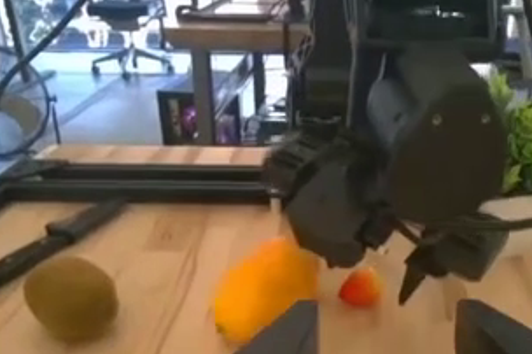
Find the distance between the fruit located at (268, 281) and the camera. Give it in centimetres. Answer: Roughly 43.1 cm.
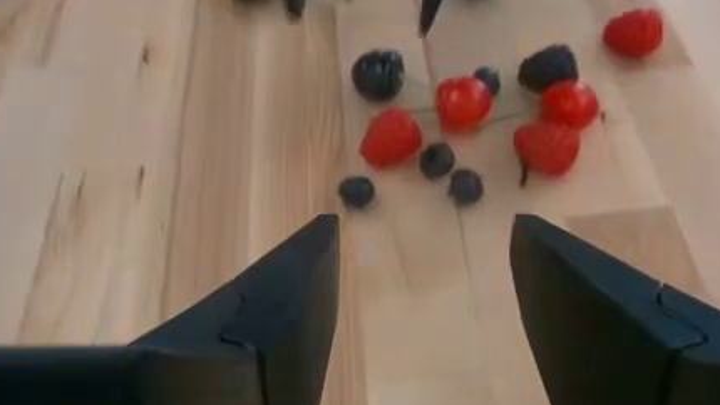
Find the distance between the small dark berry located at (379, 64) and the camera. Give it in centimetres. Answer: Roughly 24.8 cm.
